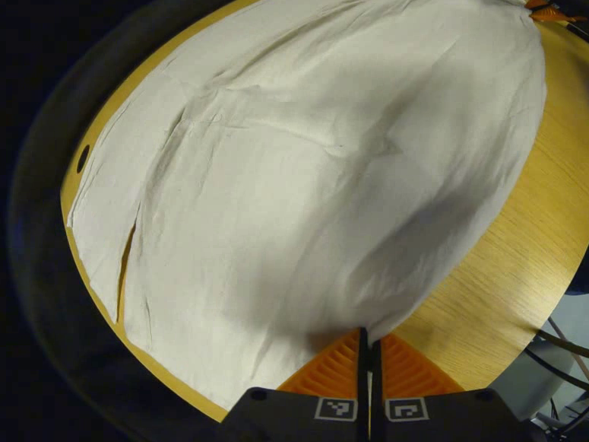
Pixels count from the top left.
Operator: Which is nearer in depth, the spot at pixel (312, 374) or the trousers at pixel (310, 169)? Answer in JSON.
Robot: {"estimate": "spot at pixel (312, 374)"}
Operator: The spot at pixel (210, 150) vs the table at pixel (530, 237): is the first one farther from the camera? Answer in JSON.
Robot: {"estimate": true}
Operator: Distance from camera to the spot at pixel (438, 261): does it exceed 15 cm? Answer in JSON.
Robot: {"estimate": false}
